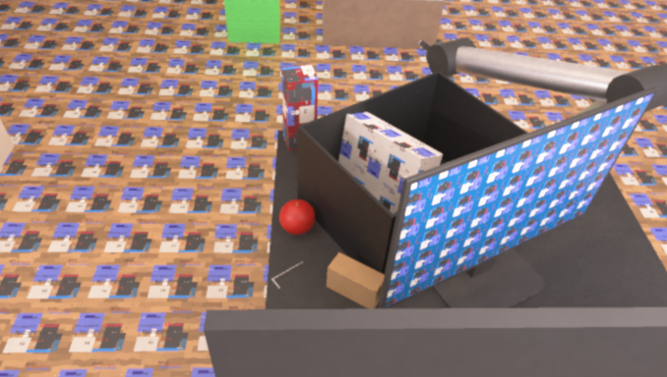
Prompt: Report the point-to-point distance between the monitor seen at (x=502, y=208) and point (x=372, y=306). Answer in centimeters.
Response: Approximately 31.3 centimetres

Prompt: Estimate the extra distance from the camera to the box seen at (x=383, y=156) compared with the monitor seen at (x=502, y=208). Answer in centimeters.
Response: Approximately 15.4 centimetres

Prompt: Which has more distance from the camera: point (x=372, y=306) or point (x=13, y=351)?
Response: Point (x=13, y=351)

